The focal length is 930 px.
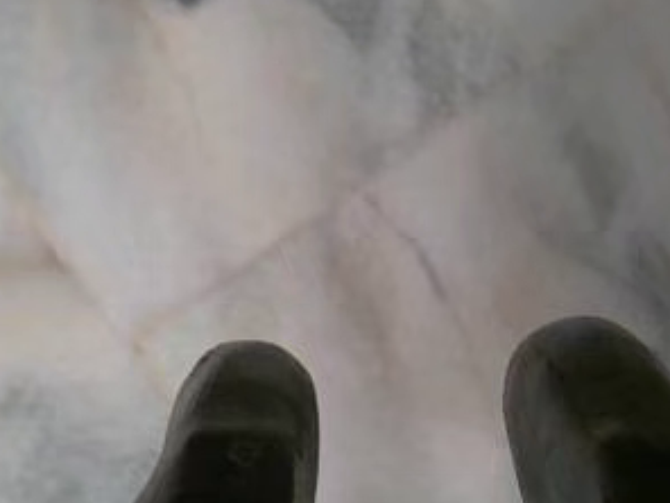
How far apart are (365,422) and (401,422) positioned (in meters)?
0.03

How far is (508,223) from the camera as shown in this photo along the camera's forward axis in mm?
681

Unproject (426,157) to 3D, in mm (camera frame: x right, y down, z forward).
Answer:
(68, -68, 686)

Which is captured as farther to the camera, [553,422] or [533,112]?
[533,112]

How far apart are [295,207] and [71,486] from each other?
25.4cm

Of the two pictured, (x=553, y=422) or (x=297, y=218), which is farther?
(x=297, y=218)

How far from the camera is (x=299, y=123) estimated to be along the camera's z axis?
685 millimetres

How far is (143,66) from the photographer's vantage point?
685mm

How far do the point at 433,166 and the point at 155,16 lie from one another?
0.23 metres

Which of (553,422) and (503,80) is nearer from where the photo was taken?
(553,422)

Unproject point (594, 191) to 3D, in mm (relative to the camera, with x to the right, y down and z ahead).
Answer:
(194, -44, 689)

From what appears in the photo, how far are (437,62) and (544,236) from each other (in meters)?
0.15

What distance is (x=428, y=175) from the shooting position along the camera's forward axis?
0.68 m

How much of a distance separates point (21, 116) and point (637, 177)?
1.495ft

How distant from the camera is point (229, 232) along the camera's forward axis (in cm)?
66.9

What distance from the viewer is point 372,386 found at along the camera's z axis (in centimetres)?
65.5

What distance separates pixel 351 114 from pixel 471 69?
0.10 meters

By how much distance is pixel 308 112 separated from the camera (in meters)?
0.69

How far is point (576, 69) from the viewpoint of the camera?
27.74 inches

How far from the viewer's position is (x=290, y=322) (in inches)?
25.98

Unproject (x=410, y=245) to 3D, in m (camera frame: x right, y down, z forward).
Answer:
(0.055, -0.003, 0.674)
